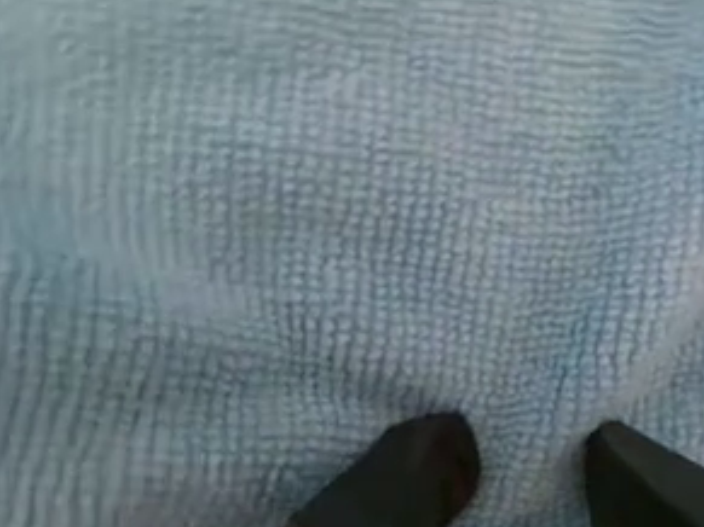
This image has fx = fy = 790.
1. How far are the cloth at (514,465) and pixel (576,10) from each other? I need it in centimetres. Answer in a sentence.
My estimate is 6.4 centimetres.
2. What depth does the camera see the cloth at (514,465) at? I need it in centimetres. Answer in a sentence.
The cloth at (514,465) sits about 10.7 centimetres away.
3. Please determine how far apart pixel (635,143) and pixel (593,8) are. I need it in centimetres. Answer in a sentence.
The distance is about 2.0 centimetres.
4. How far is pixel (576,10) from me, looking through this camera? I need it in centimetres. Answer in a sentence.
Pixel (576,10) sits about 11.0 centimetres away.
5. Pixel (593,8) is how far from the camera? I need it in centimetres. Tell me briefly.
11.0 centimetres or so.
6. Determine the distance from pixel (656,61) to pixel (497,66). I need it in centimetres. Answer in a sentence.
They're about 2.4 centimetres apart.
